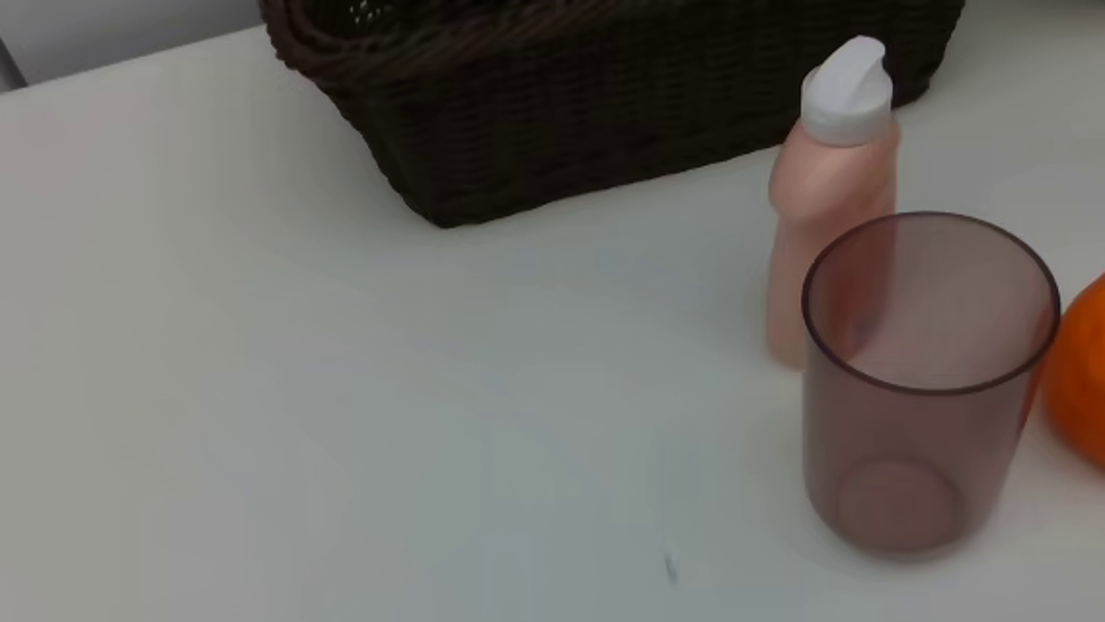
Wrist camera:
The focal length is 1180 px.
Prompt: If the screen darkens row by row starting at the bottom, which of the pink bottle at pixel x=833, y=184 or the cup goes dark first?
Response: The cup

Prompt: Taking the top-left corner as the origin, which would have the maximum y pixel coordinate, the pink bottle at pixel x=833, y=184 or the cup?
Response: The cup

